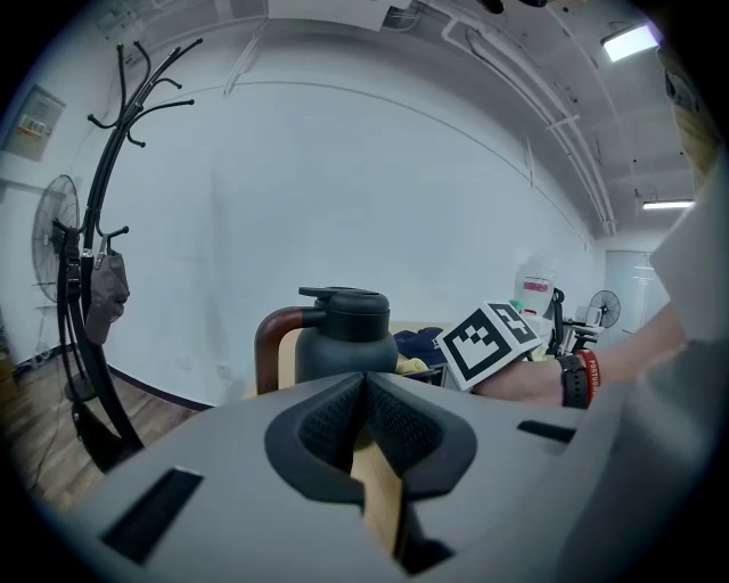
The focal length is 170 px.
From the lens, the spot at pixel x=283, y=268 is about 32.4 in away.
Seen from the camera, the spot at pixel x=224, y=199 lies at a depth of 27.9 in.
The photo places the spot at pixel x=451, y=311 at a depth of 43.2 in.
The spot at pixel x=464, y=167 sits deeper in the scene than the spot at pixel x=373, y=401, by 36.6 in.
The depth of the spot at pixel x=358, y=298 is 7.6 in.
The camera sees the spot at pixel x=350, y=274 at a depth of 35.7 in.
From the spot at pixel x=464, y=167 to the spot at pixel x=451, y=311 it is 41.7 in.
